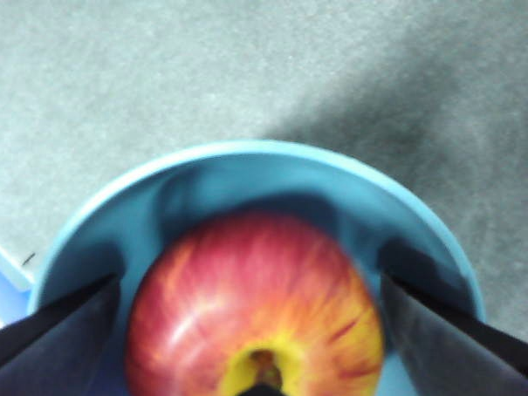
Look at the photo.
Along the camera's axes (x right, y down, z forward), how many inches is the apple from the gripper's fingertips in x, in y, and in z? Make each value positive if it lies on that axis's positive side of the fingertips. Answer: [0.0, -0.2, -1.7]
